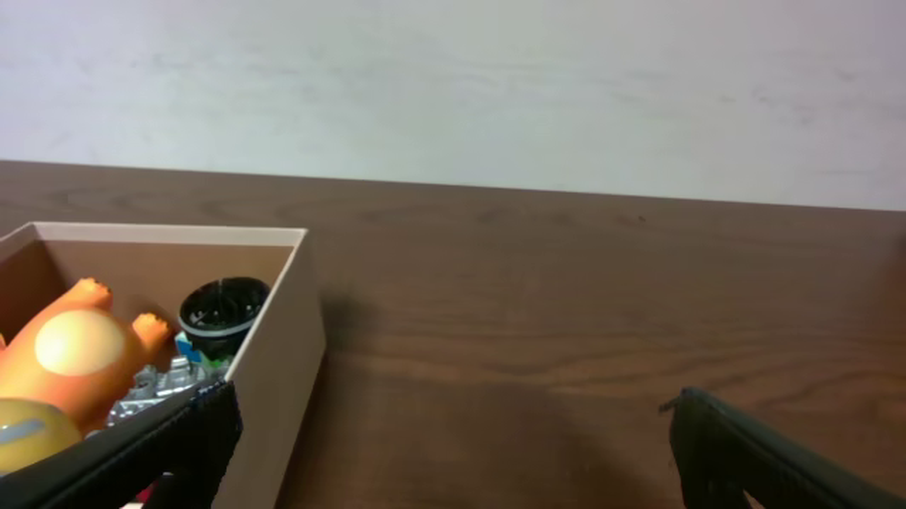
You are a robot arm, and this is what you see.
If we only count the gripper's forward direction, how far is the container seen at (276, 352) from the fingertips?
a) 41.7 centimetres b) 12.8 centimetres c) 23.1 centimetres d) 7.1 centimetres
b
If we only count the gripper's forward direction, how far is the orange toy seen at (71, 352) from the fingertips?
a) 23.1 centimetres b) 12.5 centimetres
b
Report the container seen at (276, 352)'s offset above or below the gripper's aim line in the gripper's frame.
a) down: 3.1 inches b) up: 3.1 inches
a
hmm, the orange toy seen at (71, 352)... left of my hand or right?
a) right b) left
b
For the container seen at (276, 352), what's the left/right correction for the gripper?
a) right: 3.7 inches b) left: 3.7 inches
b
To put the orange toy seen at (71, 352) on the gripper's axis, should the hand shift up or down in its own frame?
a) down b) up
a
